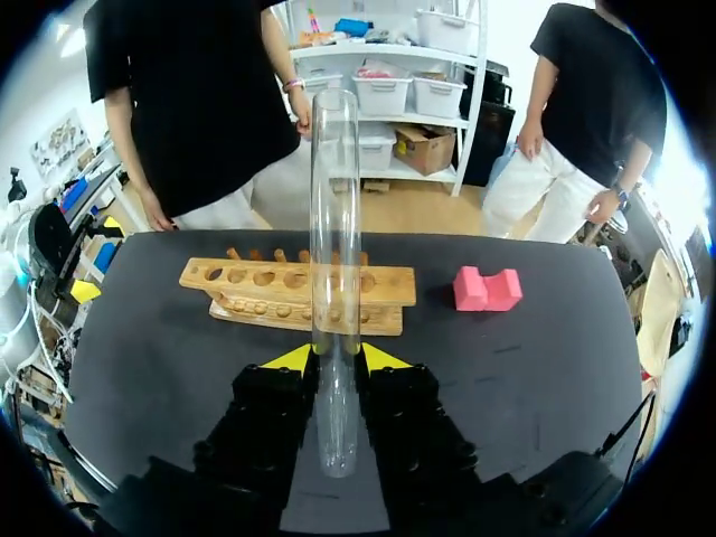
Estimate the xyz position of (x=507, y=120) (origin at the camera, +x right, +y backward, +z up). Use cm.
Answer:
(110.0, -109.8, 95.0)

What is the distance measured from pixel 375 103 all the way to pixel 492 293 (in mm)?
1183

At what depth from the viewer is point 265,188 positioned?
504mm

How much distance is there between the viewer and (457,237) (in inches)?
13.20

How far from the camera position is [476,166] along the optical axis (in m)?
1.454

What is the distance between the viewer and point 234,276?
218 millimetres

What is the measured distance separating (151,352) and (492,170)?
6.015ft

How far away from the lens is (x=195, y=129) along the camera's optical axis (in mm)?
313

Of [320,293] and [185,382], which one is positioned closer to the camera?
[320,293]

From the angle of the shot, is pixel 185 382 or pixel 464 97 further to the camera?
pixel 464 97

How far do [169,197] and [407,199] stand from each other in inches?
56.39

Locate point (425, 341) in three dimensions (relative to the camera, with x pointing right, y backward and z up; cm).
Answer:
(9.2, -24.7, -9.2)

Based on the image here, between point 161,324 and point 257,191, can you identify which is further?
point 257,191

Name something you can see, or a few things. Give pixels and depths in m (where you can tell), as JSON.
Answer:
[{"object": "clear glass test tube", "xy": [337, 224]}, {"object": "rack", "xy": [297, 293], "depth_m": 0.196}, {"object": "block", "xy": [491, 288], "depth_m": 0.257}]

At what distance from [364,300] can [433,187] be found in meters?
1.662

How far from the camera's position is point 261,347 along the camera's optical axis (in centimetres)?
25.2

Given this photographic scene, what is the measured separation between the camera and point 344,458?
8.4cm

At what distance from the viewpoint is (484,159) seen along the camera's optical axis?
1389 millimetres
